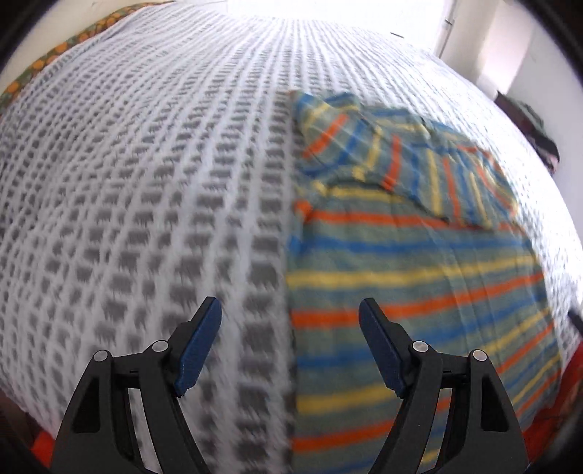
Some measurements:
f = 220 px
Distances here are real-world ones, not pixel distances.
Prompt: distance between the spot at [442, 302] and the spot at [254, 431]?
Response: 6.6 inches.

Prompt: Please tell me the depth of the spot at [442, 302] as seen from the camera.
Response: 5.9 inches.

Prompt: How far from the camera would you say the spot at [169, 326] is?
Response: 5.1 inches.

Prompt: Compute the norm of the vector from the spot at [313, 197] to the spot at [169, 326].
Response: 6.0 inches.

